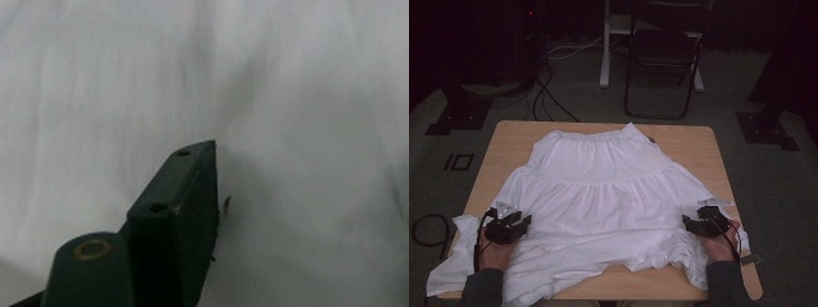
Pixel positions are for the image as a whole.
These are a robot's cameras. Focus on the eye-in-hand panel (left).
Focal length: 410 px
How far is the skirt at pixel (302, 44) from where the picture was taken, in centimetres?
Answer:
approximately 14.4 centimetres
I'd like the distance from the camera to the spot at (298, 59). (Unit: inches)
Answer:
approximately 5.6 inches
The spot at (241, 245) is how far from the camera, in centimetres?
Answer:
approximately 10.7 centimetres
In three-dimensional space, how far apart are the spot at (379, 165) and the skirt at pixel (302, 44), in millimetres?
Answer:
approximately 54 millimetres
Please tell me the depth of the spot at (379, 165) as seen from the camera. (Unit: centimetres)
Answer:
approximately 11.7 centimetres
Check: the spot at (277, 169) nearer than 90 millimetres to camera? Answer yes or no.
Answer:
no
